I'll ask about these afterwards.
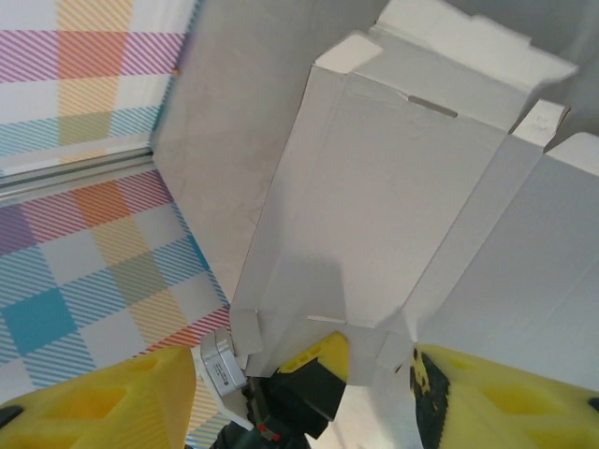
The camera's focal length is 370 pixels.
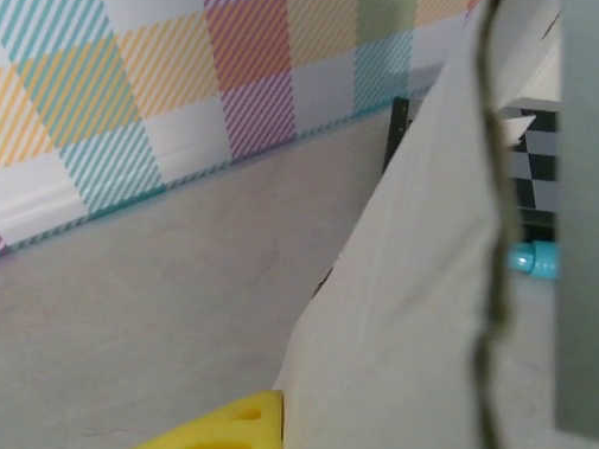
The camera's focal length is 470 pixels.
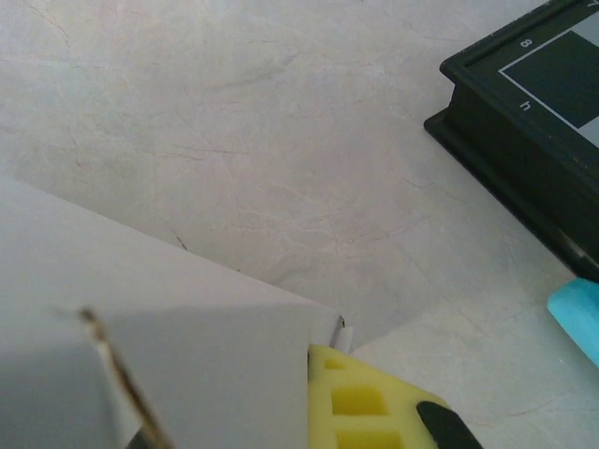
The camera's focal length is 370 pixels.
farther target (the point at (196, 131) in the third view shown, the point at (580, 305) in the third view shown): the point at (196, 131) in the third view shown
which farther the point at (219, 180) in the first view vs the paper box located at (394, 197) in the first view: the point at (219, 180) in the first view
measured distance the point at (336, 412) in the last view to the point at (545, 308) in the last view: 13.0 cm
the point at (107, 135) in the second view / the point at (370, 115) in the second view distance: 32.1 cm
